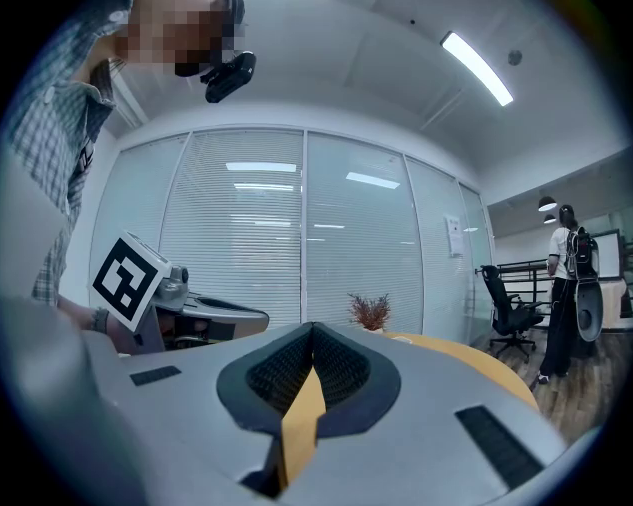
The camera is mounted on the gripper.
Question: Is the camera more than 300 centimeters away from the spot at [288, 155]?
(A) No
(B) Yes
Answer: (A) No

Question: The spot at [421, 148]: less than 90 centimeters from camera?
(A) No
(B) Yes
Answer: (A) No

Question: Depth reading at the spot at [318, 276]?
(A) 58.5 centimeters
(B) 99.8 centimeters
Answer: (B) 99.8 centimeters

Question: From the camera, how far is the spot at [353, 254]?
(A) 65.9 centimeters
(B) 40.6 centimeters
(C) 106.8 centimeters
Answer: (C) 106.8 centimeters

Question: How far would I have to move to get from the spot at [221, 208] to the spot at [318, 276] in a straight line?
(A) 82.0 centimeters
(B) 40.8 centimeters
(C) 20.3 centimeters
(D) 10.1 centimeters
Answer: (A) 82.0 centimeters

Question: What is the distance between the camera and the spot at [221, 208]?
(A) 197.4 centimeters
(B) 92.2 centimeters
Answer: (B) 92.2 centimeters

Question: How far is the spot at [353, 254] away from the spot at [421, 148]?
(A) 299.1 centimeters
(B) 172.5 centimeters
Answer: (B) 172.5 centimeters

